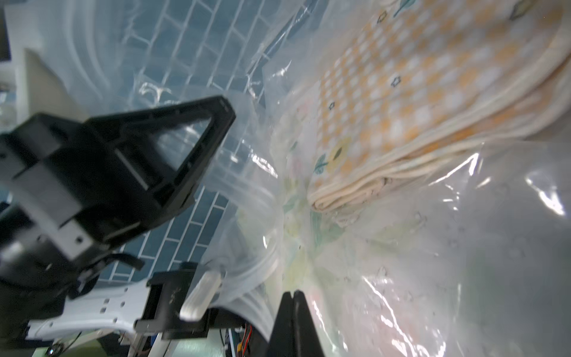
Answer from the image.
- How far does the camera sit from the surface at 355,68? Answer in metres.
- 0.310 m
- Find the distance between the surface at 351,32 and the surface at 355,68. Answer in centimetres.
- 10.0 cm
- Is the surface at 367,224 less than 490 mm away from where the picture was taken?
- yep
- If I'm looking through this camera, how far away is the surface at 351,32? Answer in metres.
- 0.360 m
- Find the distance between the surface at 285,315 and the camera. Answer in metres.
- 0.074 m
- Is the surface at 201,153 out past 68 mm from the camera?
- yep
